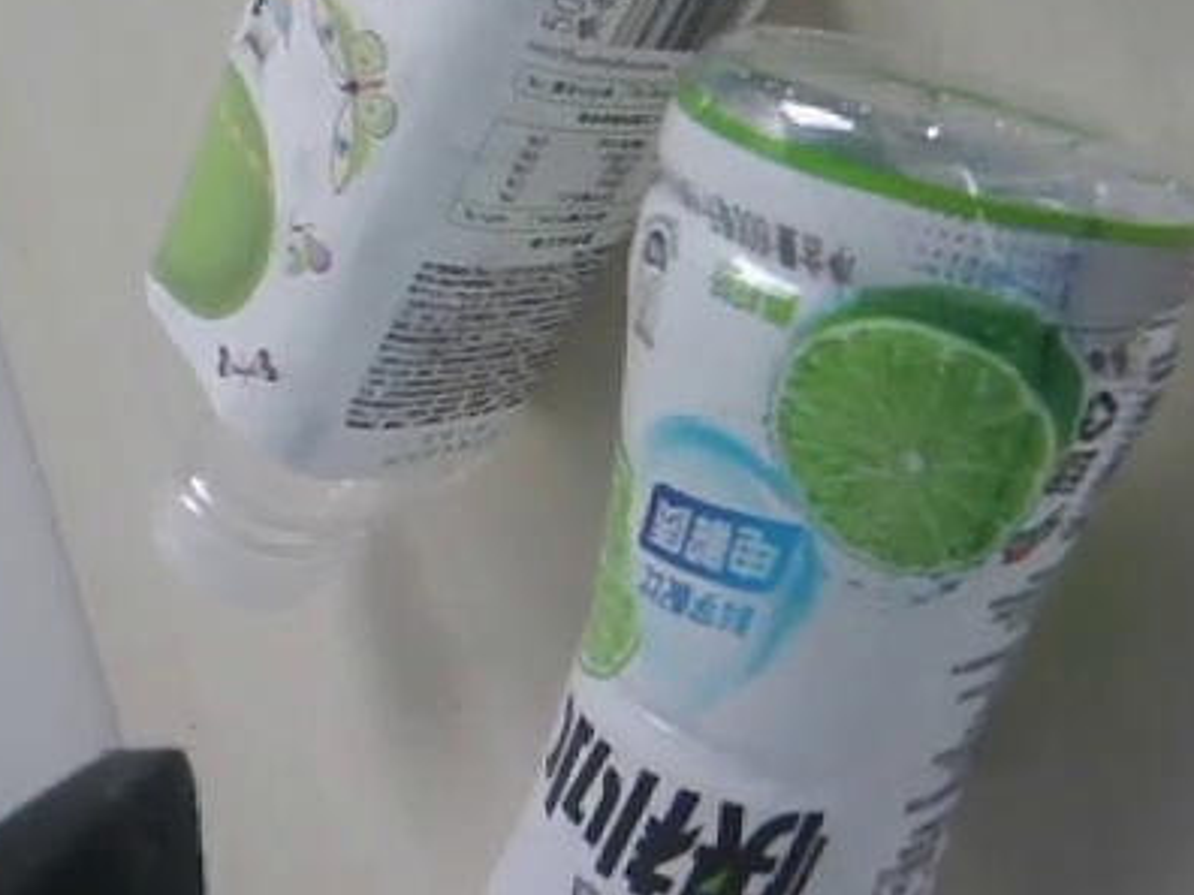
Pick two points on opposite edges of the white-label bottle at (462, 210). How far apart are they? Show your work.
Actual span ≈ 6.8 cm
Edge pixels: (224, 69), (592, 287)
Span in pixels = √((592 − 224)² + (287 − 69)²) = 428 px
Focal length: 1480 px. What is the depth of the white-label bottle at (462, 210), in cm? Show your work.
Distance from the camera = focal length × actual span / span in pixels = 1480 × 6.8 / 428 = 23.5 cm
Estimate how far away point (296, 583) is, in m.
0.302
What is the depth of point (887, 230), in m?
0.156
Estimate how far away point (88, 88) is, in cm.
38.6
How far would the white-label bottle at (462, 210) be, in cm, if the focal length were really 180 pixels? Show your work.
Distance from the camera = focal length × actual span / span in pixels = 180 × 6.8 / 428 = 2.9 cm
